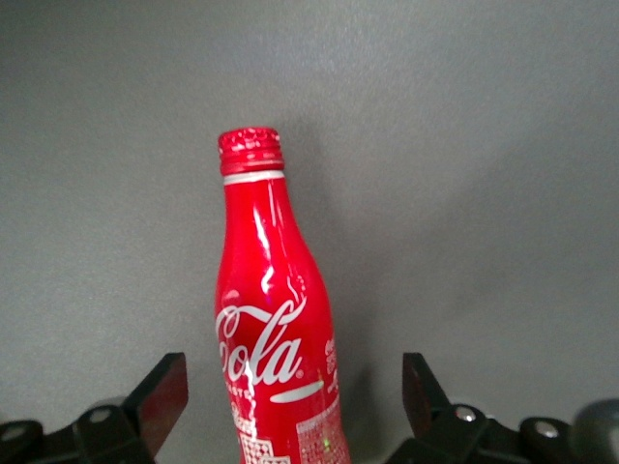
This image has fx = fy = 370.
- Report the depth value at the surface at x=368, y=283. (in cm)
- Roughly 19.0 cm.
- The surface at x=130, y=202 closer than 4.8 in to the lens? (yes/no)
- No.
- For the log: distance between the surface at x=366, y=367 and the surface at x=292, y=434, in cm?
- Roughly 5.9 cm.
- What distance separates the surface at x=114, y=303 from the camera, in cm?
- Roughly 19.2 cm.
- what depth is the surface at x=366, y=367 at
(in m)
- Roughly 0.193 m.
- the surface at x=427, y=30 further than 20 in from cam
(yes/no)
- No.
